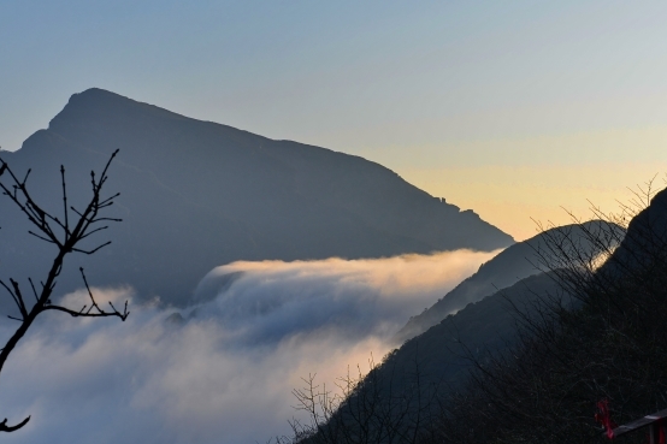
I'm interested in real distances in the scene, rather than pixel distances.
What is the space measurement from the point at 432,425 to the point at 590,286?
660 inches

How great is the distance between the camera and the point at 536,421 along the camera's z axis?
83.1 feet

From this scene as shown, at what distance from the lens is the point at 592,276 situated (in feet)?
107

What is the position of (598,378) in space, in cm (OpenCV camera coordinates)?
(674, 398, 2379)

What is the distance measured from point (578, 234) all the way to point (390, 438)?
1865 centimetres

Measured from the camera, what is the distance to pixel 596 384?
22.7m

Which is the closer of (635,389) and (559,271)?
(635,389)

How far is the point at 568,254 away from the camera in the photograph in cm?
3375

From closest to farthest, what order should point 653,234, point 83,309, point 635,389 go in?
point 83,309, point 635,389, point 653,234

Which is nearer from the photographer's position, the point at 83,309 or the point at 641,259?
the point at 83,309

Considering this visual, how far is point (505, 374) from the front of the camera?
33.4 m

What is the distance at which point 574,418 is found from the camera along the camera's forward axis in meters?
23.6

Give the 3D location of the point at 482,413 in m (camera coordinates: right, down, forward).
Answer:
(5.89, 7.60, 36.98)

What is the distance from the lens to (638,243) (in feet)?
95.3

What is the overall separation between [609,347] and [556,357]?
4.46m

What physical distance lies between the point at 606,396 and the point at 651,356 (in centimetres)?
147

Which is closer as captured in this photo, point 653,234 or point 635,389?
point 635,389

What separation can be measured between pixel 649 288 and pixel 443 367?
48471 millimetres

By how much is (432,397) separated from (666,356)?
33.6 meters

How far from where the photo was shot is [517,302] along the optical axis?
7952 centimetres

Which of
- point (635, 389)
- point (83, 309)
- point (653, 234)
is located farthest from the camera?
point (653, 234)

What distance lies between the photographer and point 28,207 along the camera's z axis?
4.58 m

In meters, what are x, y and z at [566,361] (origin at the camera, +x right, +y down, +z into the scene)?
(6.77, 4.07, 27.23)
